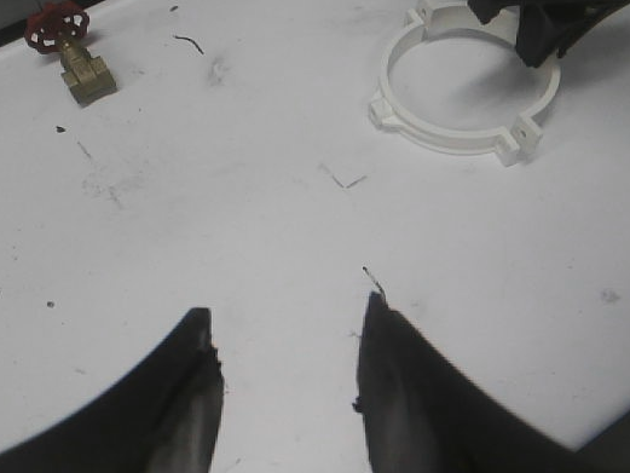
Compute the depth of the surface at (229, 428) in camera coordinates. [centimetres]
34.1

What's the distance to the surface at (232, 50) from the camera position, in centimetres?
47.8

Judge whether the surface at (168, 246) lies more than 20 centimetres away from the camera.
yes

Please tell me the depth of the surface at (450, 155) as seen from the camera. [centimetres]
42.0

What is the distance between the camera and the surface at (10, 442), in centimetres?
34.2

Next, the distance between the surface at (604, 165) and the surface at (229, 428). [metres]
0.299

